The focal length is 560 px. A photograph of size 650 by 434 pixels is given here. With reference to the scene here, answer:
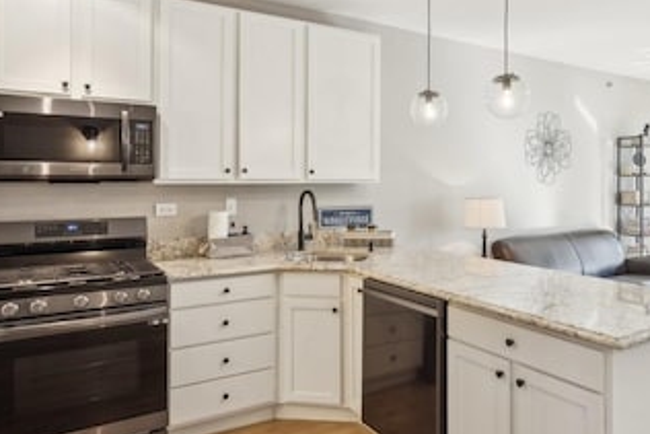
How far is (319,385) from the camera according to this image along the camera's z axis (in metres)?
3.34

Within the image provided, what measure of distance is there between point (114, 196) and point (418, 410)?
214 centimetres

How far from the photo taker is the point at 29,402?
272cm

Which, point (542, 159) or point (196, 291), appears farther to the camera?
point (542, 159)

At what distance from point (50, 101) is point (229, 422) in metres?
2.00

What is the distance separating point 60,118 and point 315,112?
1481mm

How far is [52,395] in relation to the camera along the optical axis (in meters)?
2.75

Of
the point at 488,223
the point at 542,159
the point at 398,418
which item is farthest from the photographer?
the point at 542,159

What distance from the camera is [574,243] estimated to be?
510 cm

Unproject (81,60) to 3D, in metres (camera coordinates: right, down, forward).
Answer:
(-1.27, -0.84, 3.06)

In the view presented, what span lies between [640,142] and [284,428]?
4949mm

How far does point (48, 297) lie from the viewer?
2.73 metres

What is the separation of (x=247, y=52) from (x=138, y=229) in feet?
4.13

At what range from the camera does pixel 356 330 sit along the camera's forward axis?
126 inches

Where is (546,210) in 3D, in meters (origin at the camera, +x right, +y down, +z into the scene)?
(2.27, -0.07, 5.45)

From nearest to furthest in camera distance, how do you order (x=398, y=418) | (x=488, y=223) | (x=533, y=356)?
(x=533, y=356) → (x=398, y=418) → (x=488, y=223)

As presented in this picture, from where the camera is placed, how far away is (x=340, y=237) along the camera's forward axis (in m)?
3.70

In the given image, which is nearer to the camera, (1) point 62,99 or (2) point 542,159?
(1) point 62,99

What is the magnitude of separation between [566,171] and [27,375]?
4.98m

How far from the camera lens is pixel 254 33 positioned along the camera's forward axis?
11.4 feet

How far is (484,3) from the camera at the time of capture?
369 centimetres

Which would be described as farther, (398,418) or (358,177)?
(358,177)

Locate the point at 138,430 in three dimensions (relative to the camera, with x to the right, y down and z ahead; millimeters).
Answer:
(-906, 1058, 2952)
